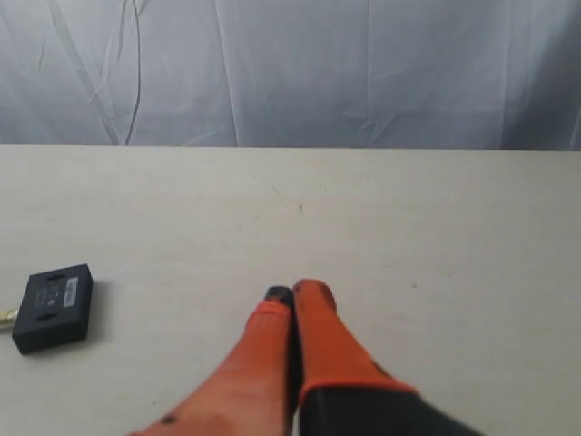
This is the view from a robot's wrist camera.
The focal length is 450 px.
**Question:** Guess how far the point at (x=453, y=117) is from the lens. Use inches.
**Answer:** Maybe 30.3 inches.

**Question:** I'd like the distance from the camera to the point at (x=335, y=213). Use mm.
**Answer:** The depth is 563 millimeters.

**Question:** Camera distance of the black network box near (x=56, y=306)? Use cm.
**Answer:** Around 39.9 centimeters.

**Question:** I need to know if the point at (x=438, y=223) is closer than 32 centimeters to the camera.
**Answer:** No

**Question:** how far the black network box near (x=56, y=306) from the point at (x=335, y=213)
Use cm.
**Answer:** Around 32.0 centimeters.

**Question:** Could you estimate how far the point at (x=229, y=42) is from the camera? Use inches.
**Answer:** I'd say 29.7 inches.

